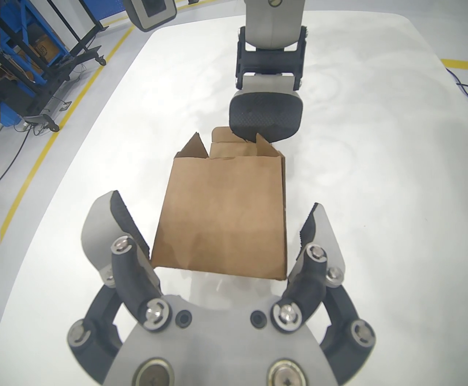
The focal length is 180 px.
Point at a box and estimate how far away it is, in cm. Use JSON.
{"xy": [223, 220], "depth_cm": 10.0}
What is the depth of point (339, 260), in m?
0.084
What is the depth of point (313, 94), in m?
0.247
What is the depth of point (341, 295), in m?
0.076
